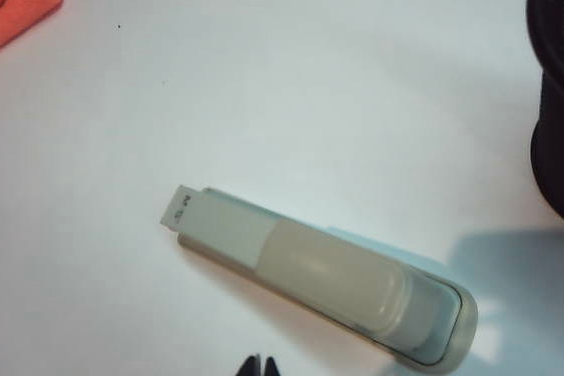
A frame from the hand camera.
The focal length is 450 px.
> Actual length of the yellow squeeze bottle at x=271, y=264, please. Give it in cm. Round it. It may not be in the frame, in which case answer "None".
None
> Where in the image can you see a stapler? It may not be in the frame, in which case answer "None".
x=319, y=277
